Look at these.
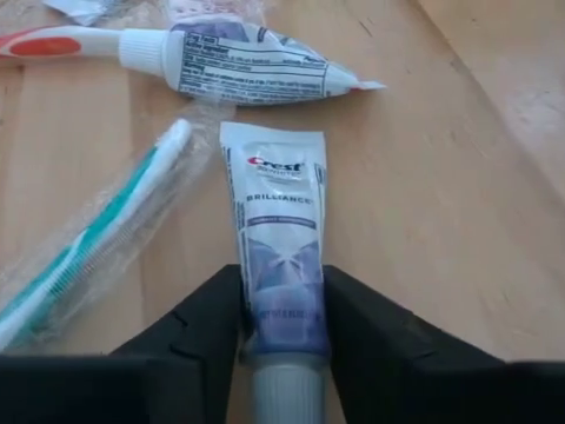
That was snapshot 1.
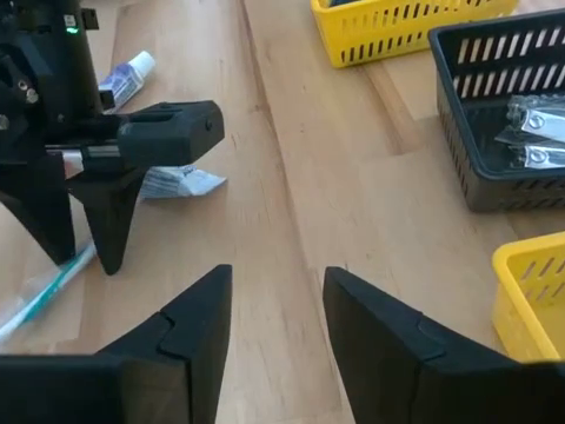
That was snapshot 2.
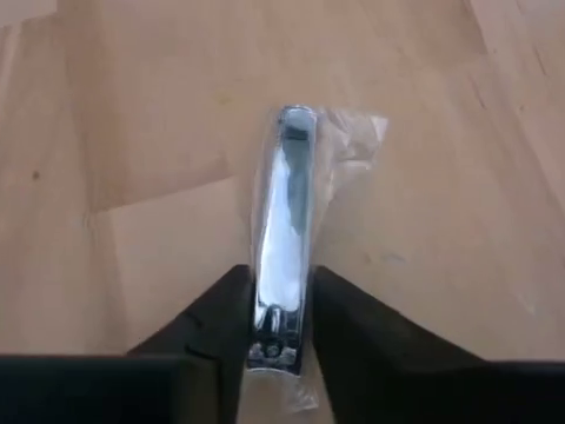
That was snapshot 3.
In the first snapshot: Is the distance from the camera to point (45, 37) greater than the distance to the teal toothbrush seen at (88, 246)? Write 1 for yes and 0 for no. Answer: 1
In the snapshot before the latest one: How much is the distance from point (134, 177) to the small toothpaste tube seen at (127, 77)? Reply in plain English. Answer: I get 14.9 cm.
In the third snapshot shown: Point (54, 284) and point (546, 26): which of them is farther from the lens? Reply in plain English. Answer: It would be point (546, 26).
